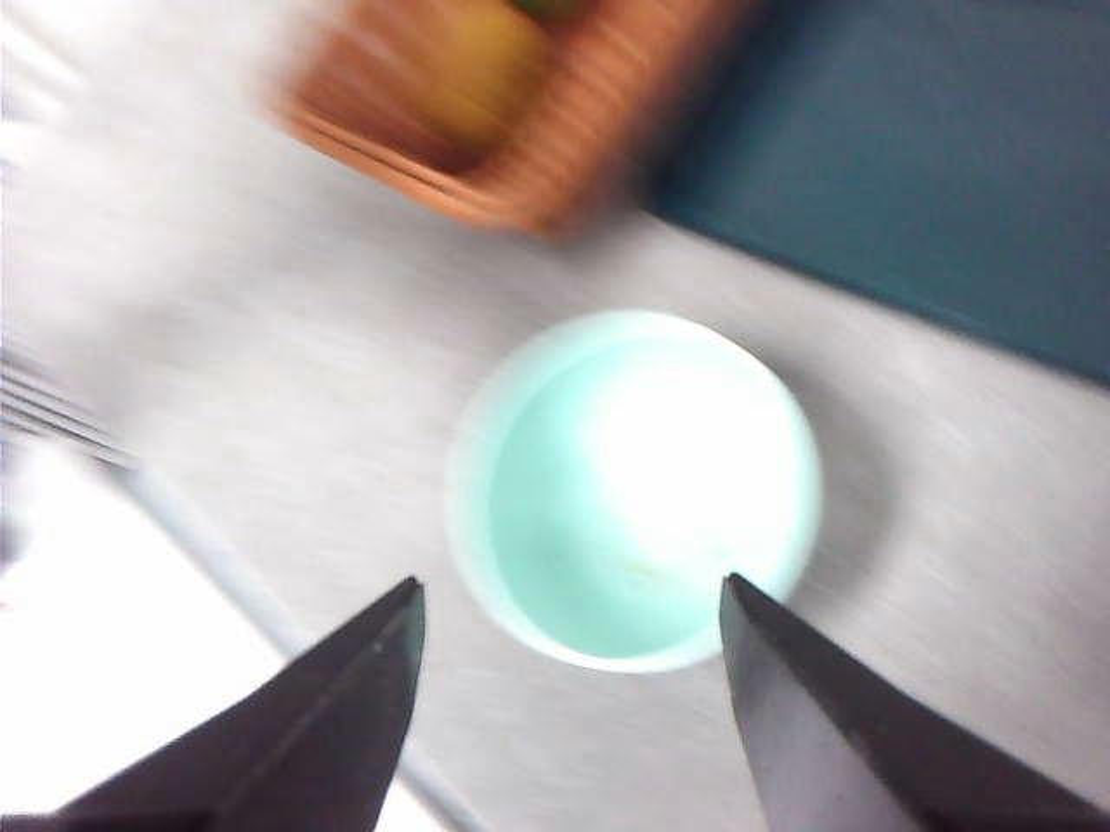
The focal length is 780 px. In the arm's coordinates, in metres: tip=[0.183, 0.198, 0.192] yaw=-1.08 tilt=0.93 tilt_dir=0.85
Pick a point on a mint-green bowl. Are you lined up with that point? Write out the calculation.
Mint-green bowl: pixel (633, 463)
Spot straight below the gripper: (786, 720)
Offset right in the image ≈ -0.048 m
Offset up in the image ≈ 0.099 m
Image right, in the arm's axes = (cos(yaw), sin(yaw)) = (cos(-1.08), sin(-1.08)) = (0.471, -0.882)
Image up, in the arm's axes = (-sin(yaw), cos(yaw)) = (0.882, 0.471)
Move = offset right · image right + offset up · image up = -0.048 · (0.471, -0.882) + 0.099 · (0.882, 0.471) = (0.065, 0.089) m
Goal = tip + move = (0.183, 0.198) + (0.065, 0.089) = (0.248, 0.287) m
Distance to move = √(0.065² + 0.089²) = 0.110 m
Lined up (within 0.02 m)? 0.110 ≥ 0.02, so no
